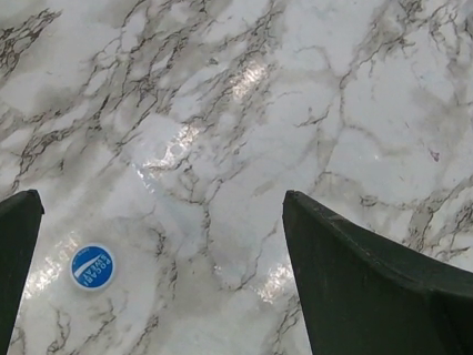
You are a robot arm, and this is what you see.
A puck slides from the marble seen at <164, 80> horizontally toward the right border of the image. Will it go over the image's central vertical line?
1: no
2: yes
2

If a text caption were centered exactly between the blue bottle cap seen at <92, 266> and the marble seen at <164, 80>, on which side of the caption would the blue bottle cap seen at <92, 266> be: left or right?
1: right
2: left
2

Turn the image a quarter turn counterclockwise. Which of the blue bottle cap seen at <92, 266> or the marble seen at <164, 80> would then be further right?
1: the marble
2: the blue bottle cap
2

